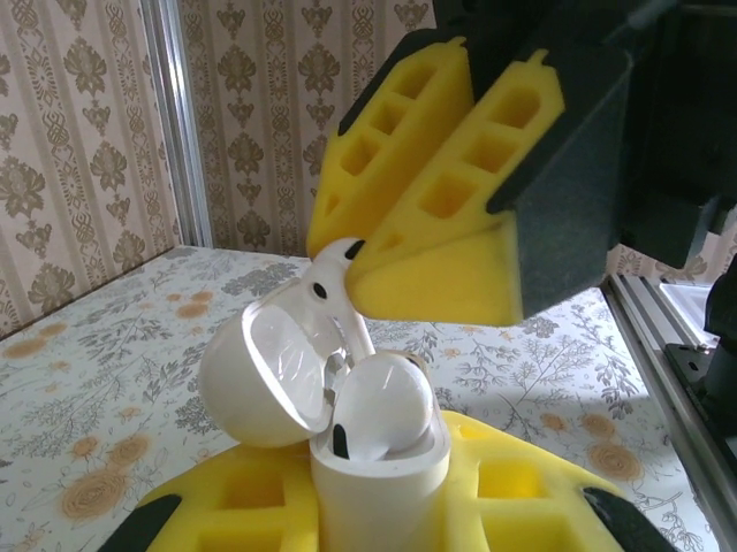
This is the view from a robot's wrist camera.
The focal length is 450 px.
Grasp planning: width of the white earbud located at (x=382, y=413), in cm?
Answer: 1.5 centimetres
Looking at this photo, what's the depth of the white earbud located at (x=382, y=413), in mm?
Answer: 70 millimetres
